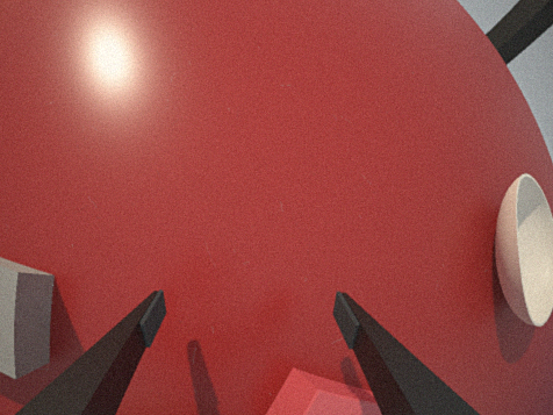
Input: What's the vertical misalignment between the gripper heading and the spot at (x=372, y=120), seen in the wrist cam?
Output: 0.10 meters up
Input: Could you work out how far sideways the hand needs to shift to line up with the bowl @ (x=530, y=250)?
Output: 0.36 meters to the right
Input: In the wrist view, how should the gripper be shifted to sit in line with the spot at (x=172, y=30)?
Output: 0.07 meters to the left / 0.18 meters up
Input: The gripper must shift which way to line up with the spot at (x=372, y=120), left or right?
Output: right
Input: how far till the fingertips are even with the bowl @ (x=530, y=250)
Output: 0.08 meters
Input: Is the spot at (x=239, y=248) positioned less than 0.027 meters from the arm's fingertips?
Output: no
